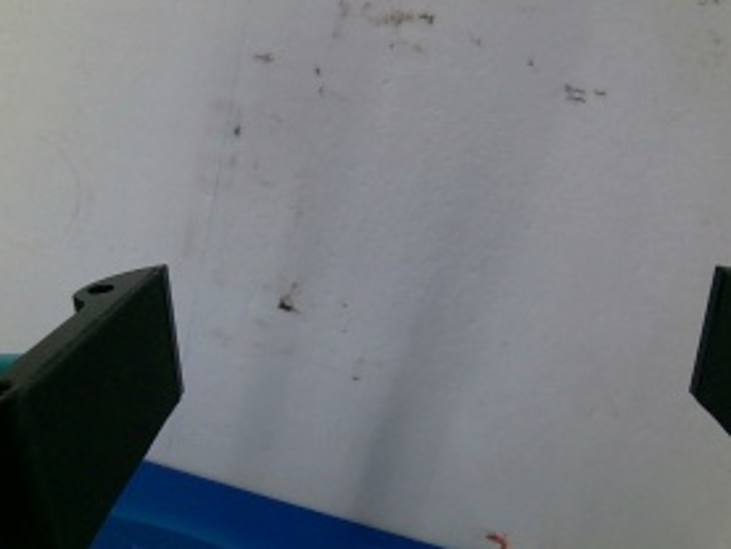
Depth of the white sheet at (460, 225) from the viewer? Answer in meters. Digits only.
0.231
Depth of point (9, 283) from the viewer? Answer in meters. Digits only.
0.265
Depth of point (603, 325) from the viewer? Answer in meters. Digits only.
0.226
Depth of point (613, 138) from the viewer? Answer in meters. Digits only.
0.220
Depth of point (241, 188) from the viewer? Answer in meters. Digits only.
0.244
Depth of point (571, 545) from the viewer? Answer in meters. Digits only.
0.236
